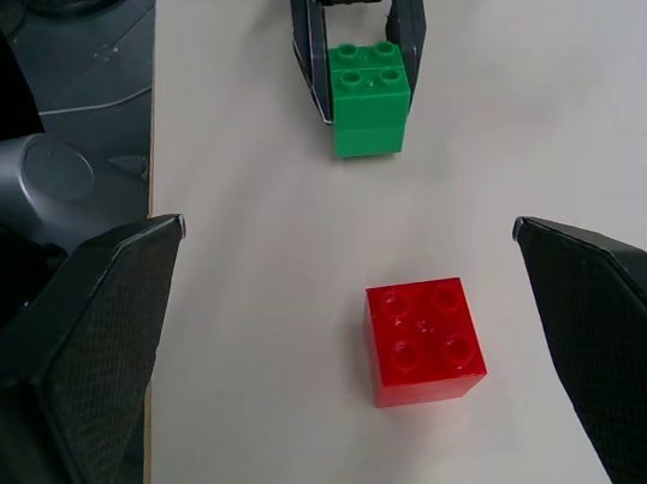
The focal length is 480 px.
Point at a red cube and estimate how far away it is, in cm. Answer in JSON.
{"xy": [422, 340], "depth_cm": 13.6}
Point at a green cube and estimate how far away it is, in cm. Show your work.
Location: (368, 100)
Edges: (367, 45), (374, 154)
Size in pixels = sqrt((374 - 367)^2 + (154 - 45)^2) = 109 px
Physical size ≈ 4.6 cm
Depth = focal length * physical size / size in pixels = 480 * 4.6 / 109 = 20.3 cm
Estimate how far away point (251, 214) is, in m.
0.204
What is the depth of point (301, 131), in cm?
22.7
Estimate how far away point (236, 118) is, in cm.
23.6
